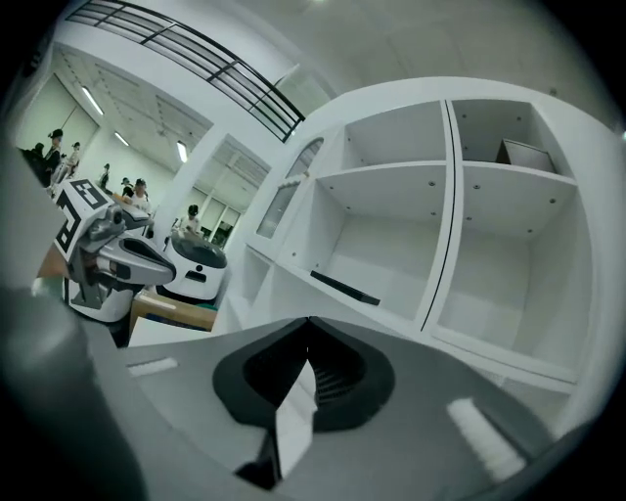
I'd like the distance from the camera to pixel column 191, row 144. Approximately 238.1 cm.
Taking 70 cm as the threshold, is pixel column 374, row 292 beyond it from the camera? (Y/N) N
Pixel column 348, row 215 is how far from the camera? It's about 64.0 cm away.
